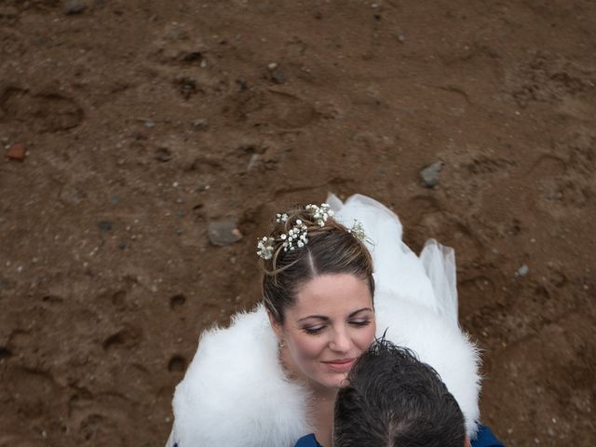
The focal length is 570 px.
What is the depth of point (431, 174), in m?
3.711
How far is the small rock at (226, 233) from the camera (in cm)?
351.0
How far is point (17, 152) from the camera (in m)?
3.660
